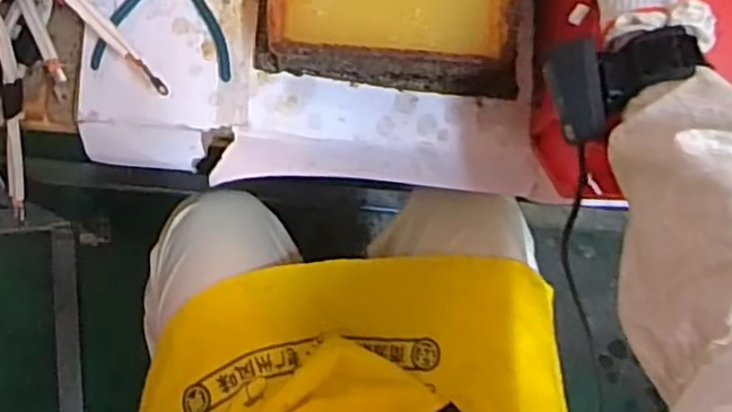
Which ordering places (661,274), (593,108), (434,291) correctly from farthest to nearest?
(434,291)
(593,108)
(661,274)

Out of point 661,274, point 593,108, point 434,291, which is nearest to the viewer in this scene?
point 661,274

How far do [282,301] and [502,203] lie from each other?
8.68 inches

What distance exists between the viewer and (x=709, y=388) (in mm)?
366

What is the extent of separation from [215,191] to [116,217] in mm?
648

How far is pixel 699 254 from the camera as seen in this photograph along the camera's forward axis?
421 millimetres

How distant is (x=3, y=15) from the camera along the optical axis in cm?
61.7

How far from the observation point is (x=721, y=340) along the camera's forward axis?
0.369 meters

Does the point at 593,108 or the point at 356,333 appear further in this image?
the point at 356,333

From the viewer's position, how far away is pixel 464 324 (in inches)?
25.55

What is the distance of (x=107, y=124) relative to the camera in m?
0.628

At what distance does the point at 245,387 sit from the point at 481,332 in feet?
0.696

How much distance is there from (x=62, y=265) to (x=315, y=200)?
0.445 meters

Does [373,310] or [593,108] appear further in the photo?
[373,310]

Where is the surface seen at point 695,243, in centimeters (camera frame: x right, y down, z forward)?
(17.9, 2.1, 42.4)

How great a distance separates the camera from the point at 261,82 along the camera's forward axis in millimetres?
644

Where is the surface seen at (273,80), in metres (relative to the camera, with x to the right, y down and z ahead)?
(-0.085, -0.113, 0.645)

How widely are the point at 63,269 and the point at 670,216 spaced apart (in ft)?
3.151

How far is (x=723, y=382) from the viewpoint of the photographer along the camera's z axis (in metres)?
0.362

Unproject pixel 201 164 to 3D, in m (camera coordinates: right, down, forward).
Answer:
(-0.156, -0.039, 0.660)

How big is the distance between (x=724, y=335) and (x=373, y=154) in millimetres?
329

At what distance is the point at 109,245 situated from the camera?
129.9cm
